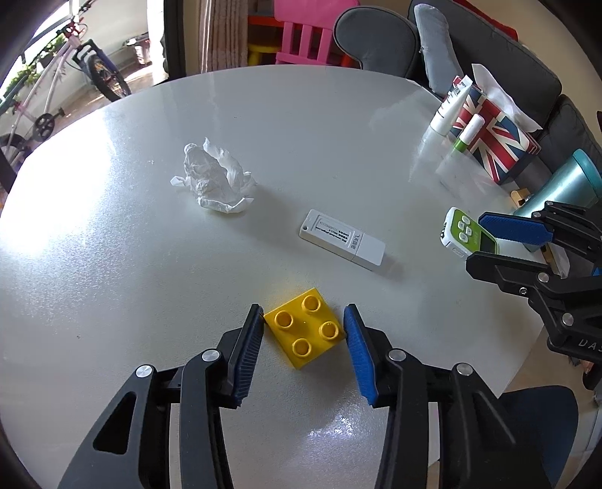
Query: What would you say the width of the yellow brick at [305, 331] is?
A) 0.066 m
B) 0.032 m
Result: B
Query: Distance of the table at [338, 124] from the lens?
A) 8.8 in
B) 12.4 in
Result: A
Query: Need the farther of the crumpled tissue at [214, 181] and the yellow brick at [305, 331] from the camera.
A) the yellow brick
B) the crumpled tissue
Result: B
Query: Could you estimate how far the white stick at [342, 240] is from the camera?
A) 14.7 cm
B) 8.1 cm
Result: A
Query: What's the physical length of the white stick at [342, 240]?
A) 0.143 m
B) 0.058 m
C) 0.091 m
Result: B
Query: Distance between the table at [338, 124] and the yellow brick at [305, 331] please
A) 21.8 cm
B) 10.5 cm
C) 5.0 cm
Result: A
